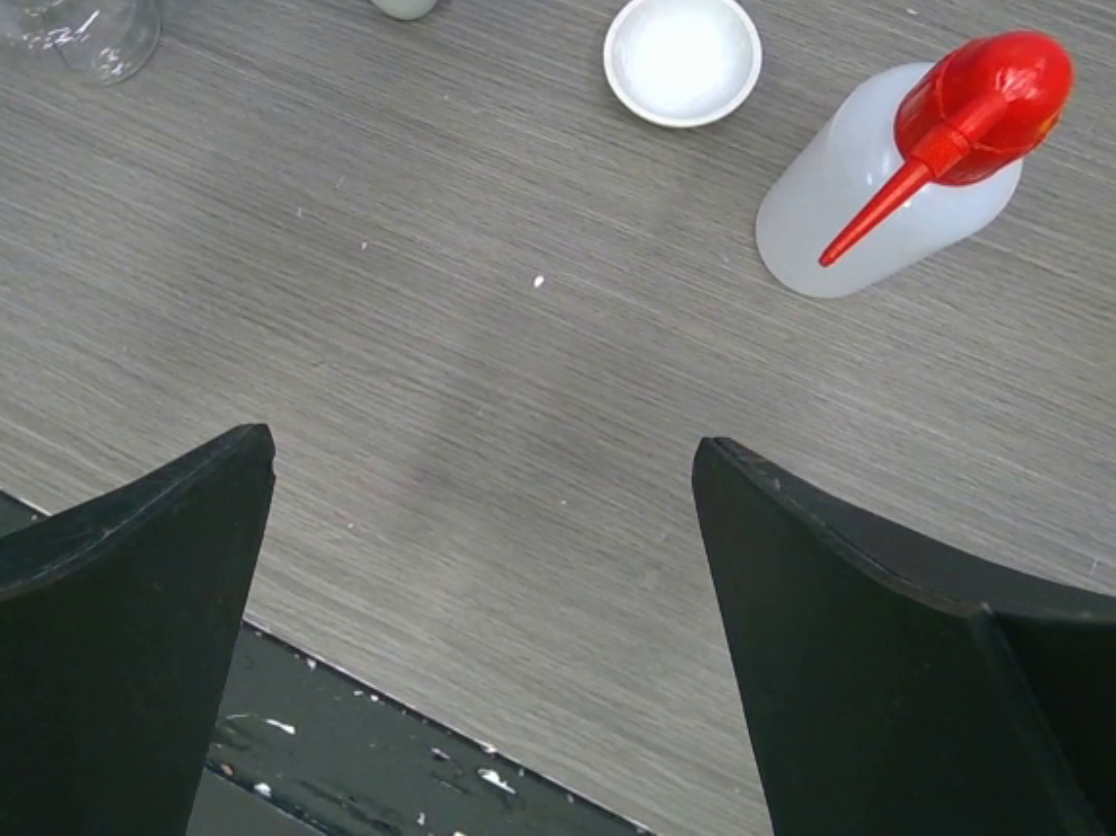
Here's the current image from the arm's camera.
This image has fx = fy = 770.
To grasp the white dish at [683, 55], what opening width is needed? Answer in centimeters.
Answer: around 6.5 centimeters
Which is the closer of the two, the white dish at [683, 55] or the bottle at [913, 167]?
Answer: the bottle
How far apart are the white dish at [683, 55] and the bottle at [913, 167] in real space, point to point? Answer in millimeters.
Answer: around 165 millimeters
